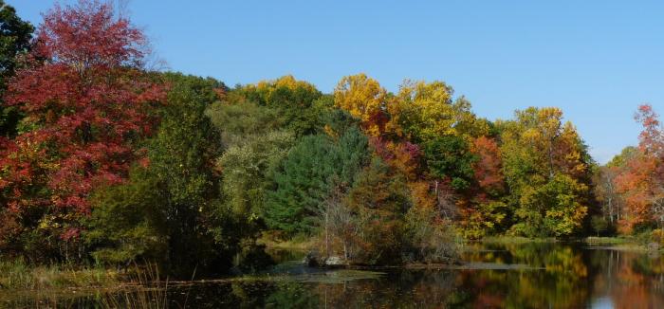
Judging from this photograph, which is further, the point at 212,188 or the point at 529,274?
the point at 529,274

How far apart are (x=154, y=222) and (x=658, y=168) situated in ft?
113

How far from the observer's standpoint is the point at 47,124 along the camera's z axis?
2211 centimetres

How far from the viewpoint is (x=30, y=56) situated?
22.4m

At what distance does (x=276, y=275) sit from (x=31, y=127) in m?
10.3

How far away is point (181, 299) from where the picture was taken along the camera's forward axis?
18.1 metres

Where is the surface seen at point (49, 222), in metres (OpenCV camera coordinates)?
(-8.85, 2.13, 20.91)

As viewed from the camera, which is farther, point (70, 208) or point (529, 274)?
point (529, 274)

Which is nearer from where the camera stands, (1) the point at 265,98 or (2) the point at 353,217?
(2) the point at 353,217

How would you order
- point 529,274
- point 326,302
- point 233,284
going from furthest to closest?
point 529,274 > point 233,284 > point 326,302

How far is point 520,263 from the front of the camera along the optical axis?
3522 cm

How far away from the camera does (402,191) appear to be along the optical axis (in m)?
31.5

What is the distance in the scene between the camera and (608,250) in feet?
152

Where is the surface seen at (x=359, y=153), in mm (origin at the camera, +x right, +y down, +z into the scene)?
(1681, -85, 40031)

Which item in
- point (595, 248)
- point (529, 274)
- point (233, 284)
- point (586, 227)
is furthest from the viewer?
point (586, 227)

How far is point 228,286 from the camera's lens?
850 inches

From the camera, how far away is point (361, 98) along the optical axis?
53219 mm

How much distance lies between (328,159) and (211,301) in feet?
76.6

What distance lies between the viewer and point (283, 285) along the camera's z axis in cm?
2253

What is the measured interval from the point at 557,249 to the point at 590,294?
2578cm

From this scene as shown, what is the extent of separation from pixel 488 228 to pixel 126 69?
144 ft

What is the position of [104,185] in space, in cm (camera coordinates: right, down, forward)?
(-699, 95, 2050)

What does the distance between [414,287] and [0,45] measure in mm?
18727
